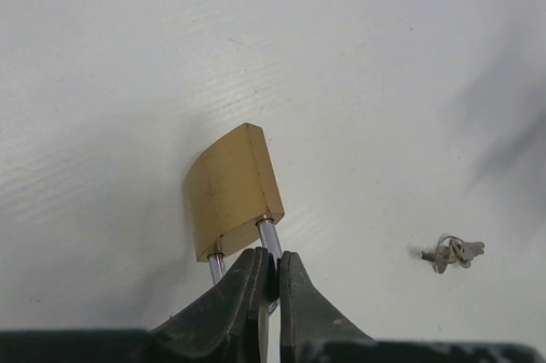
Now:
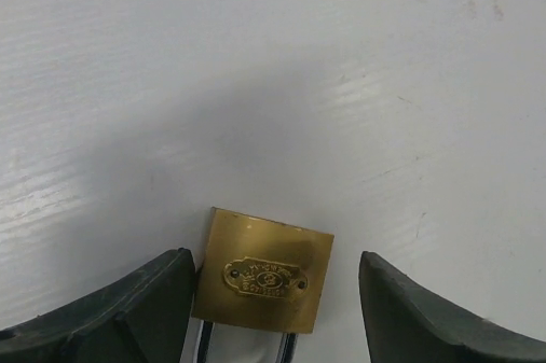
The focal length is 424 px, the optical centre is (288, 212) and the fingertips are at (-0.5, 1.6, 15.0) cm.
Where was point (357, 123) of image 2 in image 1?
[197, 67]
